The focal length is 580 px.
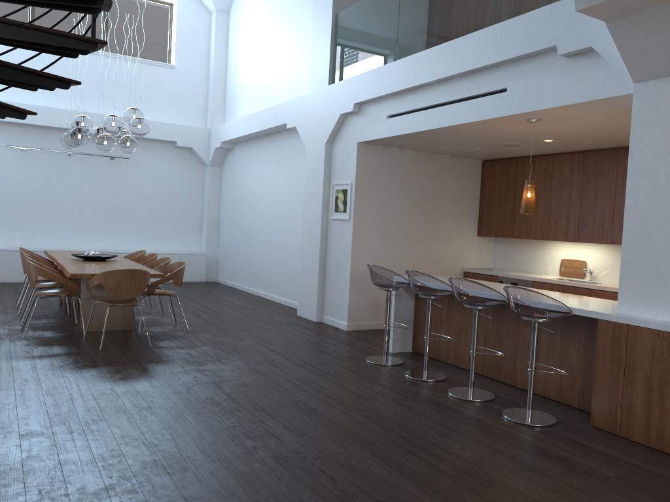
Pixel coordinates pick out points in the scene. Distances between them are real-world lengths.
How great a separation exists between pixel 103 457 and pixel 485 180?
6.85 meters

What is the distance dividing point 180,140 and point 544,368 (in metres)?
9.51

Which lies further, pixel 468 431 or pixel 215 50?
pixel 215 50

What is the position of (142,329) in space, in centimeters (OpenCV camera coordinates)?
(-236, 96, 710)

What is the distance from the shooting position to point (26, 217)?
36.8 feet

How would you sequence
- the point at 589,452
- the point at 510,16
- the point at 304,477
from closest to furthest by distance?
the point at 304,477
the point at 589,452
the point at 510,16

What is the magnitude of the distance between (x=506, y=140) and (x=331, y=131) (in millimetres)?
2420

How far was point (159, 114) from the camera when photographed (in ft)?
40.5

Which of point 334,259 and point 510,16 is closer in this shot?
point 510,16

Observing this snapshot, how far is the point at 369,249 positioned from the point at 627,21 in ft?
14.7

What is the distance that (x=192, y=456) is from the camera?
11.1 feet

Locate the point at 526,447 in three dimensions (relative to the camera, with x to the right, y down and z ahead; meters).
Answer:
(1.26, 1.30, 3.82)

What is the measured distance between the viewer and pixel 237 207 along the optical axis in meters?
12.0

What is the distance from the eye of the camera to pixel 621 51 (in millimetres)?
4098

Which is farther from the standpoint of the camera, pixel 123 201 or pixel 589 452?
pixel 123 201

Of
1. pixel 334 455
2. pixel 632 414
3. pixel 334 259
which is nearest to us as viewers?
pixel 334 455

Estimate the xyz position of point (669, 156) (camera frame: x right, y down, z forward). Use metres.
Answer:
(2.30, -0.65, 3.98)

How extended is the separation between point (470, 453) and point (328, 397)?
138cm

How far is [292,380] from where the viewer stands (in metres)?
5.14

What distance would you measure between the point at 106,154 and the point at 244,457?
9.96 meters

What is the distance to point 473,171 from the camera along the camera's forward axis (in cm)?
870

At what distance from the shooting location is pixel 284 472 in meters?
3.25

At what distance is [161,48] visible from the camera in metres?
12.6
